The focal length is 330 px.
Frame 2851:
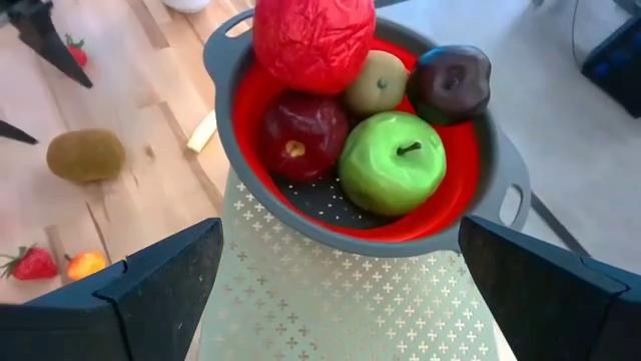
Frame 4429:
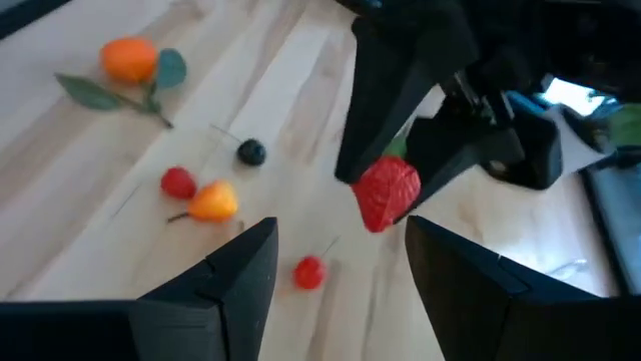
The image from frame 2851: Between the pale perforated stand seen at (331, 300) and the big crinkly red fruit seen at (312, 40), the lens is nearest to the big crinkly red fruit.
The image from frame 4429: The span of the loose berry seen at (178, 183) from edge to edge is 1.0 inches.
